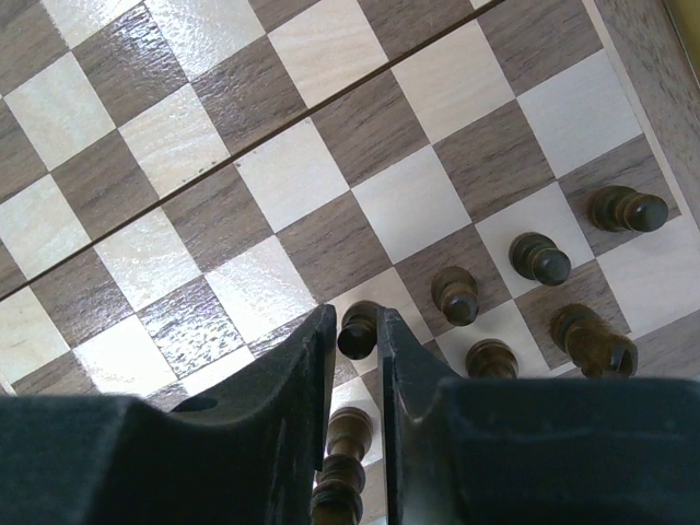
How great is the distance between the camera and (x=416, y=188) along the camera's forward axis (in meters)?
0.159

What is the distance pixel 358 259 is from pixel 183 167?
0.068m

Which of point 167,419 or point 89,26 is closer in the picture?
point 167,419

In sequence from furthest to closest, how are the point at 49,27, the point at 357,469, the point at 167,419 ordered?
the point at 49,27, the point at 357,469, the point at 167,419

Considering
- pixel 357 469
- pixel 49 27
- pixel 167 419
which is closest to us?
pixel 167 419

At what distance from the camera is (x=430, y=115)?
154 millimetres

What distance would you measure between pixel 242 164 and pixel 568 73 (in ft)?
0.364

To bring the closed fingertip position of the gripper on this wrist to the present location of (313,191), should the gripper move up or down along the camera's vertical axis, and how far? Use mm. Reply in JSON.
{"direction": "up", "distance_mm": 42}

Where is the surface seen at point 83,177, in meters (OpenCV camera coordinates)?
(-0.094, -0.030, 0.172)

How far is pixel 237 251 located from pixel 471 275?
82 mm

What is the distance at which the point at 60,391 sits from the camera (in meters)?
0.188

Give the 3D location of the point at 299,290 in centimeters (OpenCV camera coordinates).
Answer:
(-1.8, 1.0, 17.0)

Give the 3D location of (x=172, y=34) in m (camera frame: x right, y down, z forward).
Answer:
(-0.059, -0.076, 0.160)

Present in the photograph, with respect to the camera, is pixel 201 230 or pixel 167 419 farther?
pixel 201 230

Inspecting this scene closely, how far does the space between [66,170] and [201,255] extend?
0.057 metres

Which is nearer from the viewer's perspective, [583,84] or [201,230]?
[583,84]

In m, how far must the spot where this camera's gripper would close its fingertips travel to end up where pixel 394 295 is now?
0.022

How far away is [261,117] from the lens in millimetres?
161

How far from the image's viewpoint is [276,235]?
0.167 meters

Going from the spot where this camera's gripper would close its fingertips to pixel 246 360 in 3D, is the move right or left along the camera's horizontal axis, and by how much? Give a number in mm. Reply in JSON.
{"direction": "left", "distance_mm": 40}

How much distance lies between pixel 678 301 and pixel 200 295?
167 mm

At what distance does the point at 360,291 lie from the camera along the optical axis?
167mm

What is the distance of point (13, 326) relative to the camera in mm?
186

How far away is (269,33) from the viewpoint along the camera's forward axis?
156 mm

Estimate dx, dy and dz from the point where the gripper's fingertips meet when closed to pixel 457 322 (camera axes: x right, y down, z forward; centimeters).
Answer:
(3.0, 0.0, -1.0)

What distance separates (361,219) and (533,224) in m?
0.058

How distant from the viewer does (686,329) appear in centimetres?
15.7
